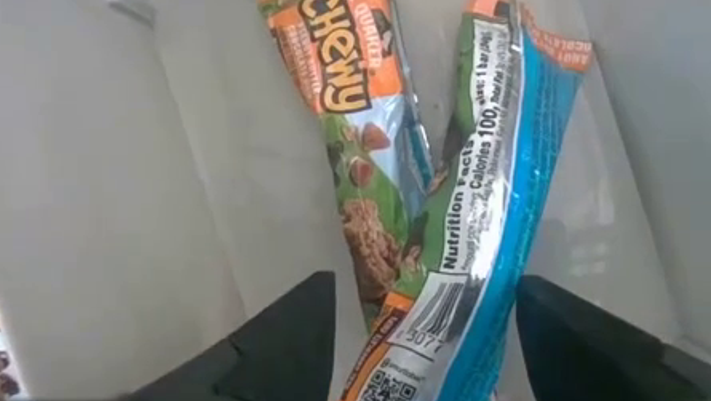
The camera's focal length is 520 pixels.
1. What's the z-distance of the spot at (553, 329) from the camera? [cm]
8.5 centimetres
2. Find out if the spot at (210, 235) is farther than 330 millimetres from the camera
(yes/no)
No
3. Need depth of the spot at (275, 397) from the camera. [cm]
6.2 centimetres
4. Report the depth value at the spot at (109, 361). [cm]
9.8 centimetres
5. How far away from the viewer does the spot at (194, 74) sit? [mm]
163 millimetres
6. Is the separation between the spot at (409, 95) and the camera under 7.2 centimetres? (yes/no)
No
